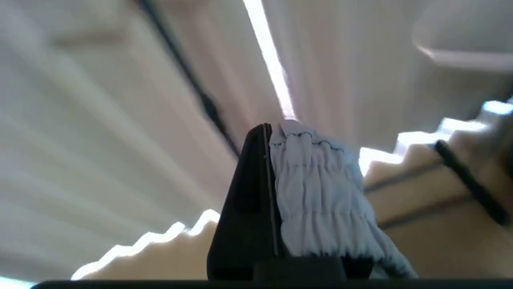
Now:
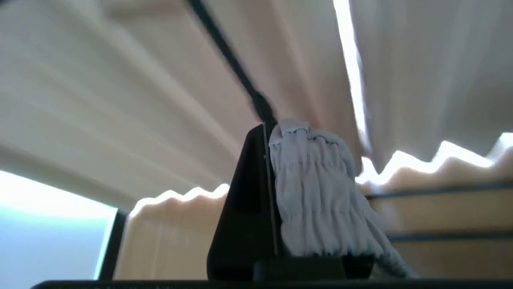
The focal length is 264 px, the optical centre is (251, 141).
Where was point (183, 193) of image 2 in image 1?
[131, 244]
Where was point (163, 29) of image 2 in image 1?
[108, 56]
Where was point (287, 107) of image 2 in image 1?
[229, 127]
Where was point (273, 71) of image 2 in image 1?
[214, 93]
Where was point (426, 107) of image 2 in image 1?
[342, 114]
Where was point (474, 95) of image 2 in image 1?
[374, 101]
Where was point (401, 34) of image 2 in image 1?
[311, 54]
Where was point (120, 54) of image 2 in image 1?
[61, 85]
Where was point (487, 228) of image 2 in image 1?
[412, 211]
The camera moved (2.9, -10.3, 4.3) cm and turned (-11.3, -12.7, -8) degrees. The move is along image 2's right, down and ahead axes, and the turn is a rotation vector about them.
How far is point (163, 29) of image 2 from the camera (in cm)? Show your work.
Match in image 1: (108, 56)
Lens distortion: small
With the camera's turn undone = (108, 56) rotated by (11.3, 12.7, 8) degrees = (184, -11)
Shift in y = -11 - 29 = -40 px
Pixels from centre = -11 - 141 = -152 px
Depth = (focal length * move down - pixels from centre * move ahead) / shift = (264 * (-10.3) - (-152) * 4.3) / (-40) = (-2719.2 - (-653.6)) / (-40) = -2065.6 / (-40) = 51.6 cm
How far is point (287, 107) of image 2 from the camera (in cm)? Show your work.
Match in image 1: (229, 127)
Lens distortion: small
With the camera's turn undone = (229, 127) rotated by (11.3, 12.7, 8) degrees = (294, 74)
Shift in y = 74 - 107 = -33 px
Pixels from centre = 74 - 141 = -67 px
Depth = (focal length * move down - pixels from centre * move ahead) / shift = (264 * (-10.3) - (-67) * 4.3) / (-33) = (-2719.2 - (-288.1)) / (-33) = -2431.1 / (-33) = 73.7 cm
